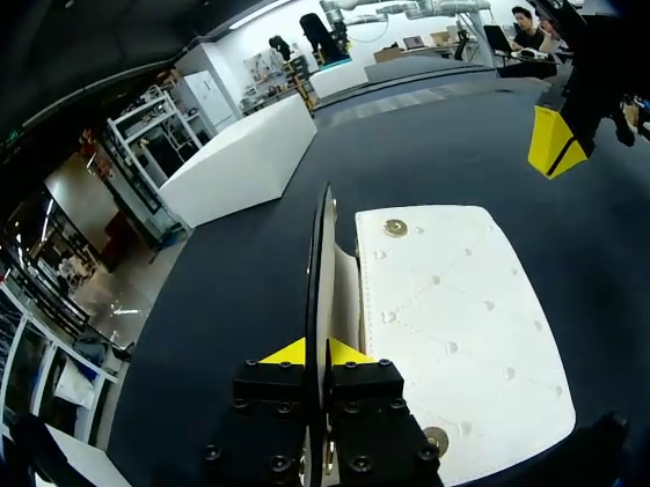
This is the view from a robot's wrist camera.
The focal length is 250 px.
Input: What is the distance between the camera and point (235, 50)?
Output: Roughly 156.1 inches.
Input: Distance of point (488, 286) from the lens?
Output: Roughly 5.3 inches.
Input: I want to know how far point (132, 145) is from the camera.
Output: Roughly 90.0 inches.
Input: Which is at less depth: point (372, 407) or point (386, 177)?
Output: Point (372, 407).
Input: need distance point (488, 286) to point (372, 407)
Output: Roughly 4.7 inches.
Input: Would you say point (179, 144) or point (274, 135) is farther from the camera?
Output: Point (179, 144).
